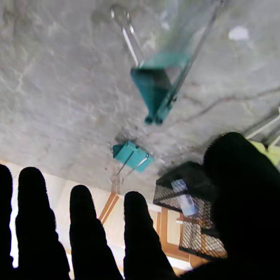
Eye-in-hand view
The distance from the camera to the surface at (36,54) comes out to 15.0 cm.
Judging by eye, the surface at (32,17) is 12.3 cm from the camera.
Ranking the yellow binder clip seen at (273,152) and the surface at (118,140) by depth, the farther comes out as the surface at (118,140).
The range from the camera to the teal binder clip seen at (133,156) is 26.3 cm.
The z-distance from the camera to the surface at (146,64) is 14.2 cm.
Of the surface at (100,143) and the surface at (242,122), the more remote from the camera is the surface at (100,143).
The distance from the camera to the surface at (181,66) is 14.0 cm.
